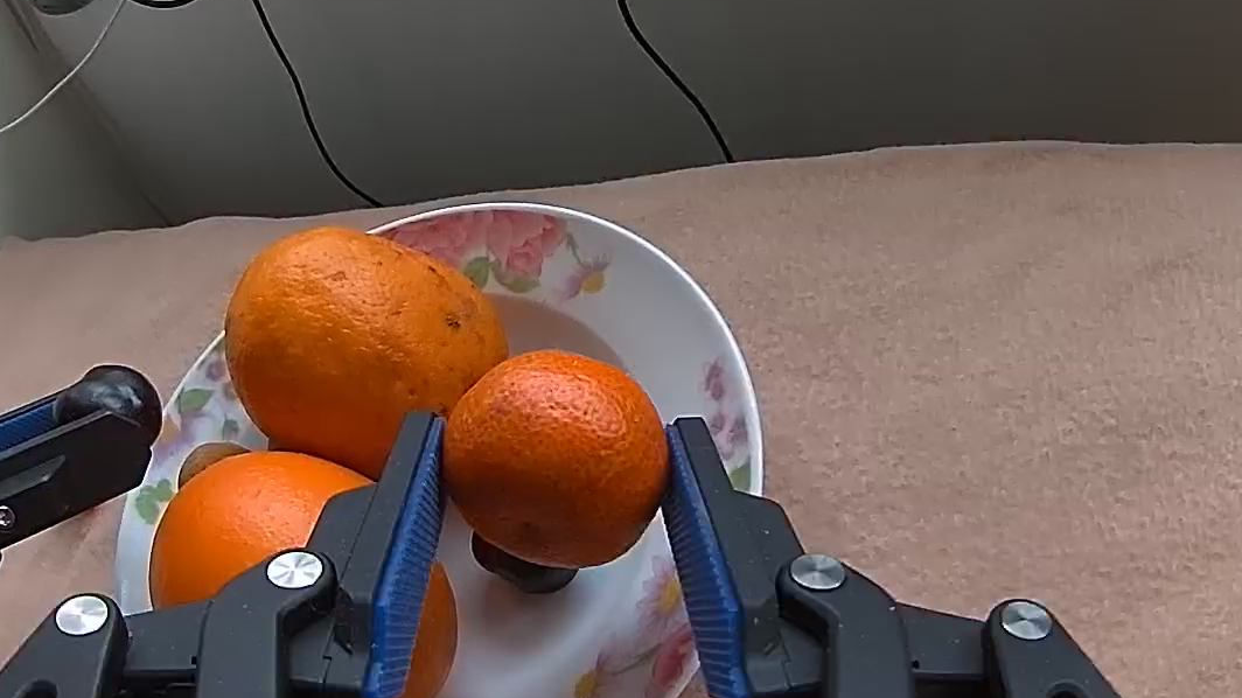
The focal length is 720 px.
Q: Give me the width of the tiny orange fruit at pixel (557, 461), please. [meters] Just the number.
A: 0.035
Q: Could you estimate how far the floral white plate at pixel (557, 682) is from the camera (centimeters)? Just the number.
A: 12.8
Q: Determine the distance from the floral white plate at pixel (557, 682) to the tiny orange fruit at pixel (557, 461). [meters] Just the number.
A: 0.064
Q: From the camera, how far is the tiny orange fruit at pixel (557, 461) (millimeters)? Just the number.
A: 101
